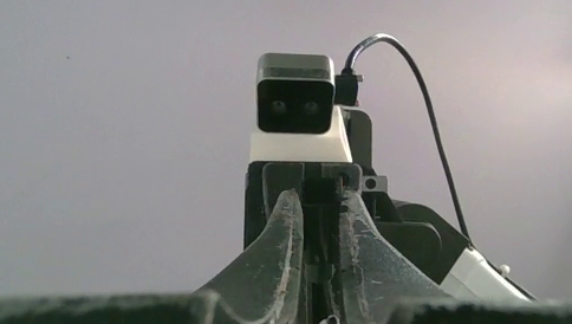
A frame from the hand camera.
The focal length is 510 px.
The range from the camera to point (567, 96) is 73 cm.
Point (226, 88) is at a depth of 76 cm.
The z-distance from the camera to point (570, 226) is 71 cm.
